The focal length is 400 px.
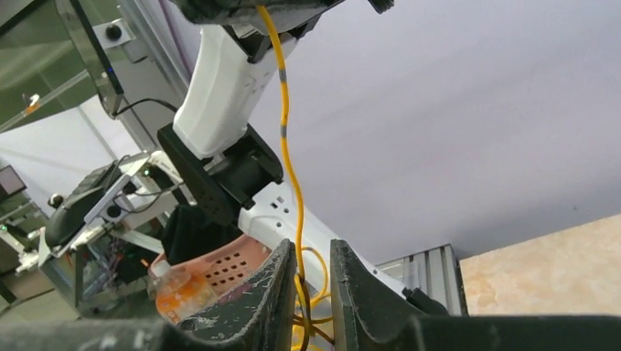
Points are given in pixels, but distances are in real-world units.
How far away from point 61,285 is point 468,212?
3.57 meters

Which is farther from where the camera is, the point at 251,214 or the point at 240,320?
the point at 251,214

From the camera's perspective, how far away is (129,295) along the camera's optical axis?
10.518 feet

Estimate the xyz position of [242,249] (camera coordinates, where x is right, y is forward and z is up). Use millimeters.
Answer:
(-130, 767, -145)

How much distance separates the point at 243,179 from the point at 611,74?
531 millimetres

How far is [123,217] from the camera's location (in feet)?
2.35

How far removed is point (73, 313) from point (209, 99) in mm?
4301

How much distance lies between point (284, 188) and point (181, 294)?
40.3cm

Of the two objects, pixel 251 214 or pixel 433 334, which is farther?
pixel 251 214

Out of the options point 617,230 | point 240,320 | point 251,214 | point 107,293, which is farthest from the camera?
point 107,293

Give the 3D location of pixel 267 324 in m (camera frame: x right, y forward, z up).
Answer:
(-0.008, 0.072, -0.028)

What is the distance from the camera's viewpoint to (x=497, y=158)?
628 millimetres

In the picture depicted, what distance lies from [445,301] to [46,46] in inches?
166.60

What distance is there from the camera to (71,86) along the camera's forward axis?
346.4cm

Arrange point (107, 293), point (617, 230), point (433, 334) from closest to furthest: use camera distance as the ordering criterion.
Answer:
1. point (433, 334)
2. point (617, 230)
3. point (107, 293)

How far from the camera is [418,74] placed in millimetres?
607

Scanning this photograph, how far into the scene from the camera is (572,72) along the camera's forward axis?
1.818 ft

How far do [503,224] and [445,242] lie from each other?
0.10 metres

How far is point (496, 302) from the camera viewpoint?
54.1cm

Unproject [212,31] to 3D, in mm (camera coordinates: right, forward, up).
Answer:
(-75, 311, 110)

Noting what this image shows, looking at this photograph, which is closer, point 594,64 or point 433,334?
point 433,334

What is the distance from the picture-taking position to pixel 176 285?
738 mm

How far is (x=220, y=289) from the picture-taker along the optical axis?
0.82m
